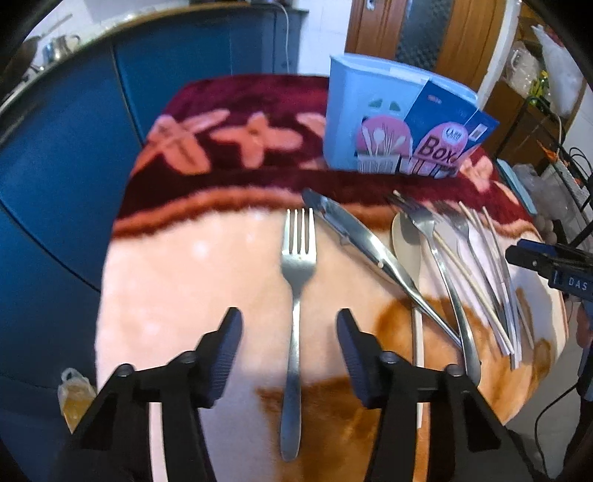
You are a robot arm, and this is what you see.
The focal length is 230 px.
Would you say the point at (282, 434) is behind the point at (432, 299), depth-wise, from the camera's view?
No

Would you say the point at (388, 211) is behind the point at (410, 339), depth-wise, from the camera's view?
Yes

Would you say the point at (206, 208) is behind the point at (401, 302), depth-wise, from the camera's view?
Yes

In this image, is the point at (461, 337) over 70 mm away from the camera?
Yes

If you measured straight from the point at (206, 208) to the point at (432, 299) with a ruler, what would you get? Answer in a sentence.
It's about 192 mm.

